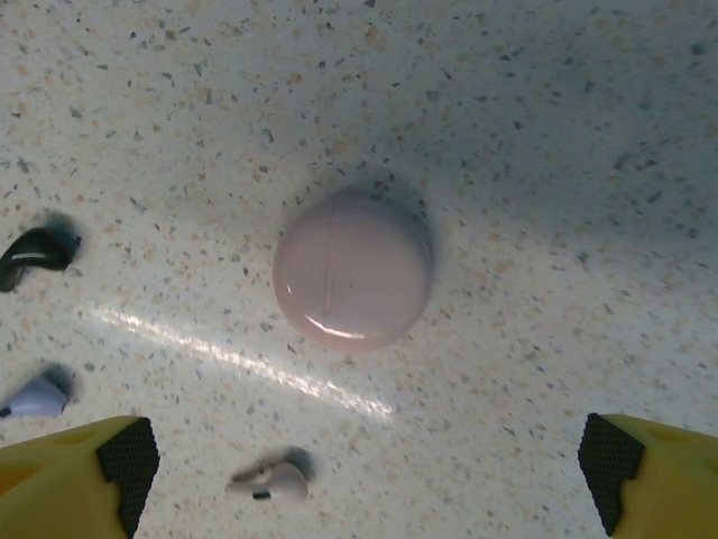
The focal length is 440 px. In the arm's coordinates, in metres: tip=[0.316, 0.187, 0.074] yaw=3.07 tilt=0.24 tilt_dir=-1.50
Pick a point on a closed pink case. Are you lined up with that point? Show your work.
Closed pink case: pixel (353, 273)
Where the gripper would land: (371, 349)
Offset right in the picture ≈ -0.006 m
Offset up in the picture ≈ 0.025 m
Picture right, in the arm's axes = (cos(yaw), sin(yaw)) = (cos(3.07), sin(3.07)) = (-0.997, 0.072)
Picture up, in the arm's axes = (-sin(yaw), cos(yaw)) = (-0.072, -0.997)
Move = offset right × picture right + offset up × picture up = -0.006 × (-0.997, 0.072) + 0.025 × (-0.072, -0.997) = (0.004, -0.025) m
Goal = tip + move = (0.316, 0.187) + (0.004, -0.025) = (0.320, 0.162) m
Length of the move = √(0.004² + (-0.025)²) = 0.025 m
Lined up (within 0.02 m)? 0.025 ≥ 0.02, so no
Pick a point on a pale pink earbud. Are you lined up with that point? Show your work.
Pale pink earbud: pixel (270, 484)
Where the gripper would land: (371, 349)
Offset right in the picture ≈ -0.038 m
Offset up in the picture ≈ -0.056 m
Picture right, in the arm's axes = (cos(yaw), sin(yaw)) = (cos(3.07), sin(3.07)) = (-0.997, 0.072)
Picture up, in the arm's axes = (-sin(yaw), cos(yaw)) = (-0.072, -0.997)
Move = offset right × picture right + offset up × picture up = -0.038 × (-0.997, 0.072) + (-0.056) × (-0.072, -0.997) = (0.042, 0.053) m
Goal = tip + move = (0.316, 0.187) + (0.042, 0.053) = (0.358, 0.240) m
Length of the move = √(0.042² + 0.053²) = 0.068 m
Lined up (within 0.02 m)? 0.068 ≥ 0.02, so no
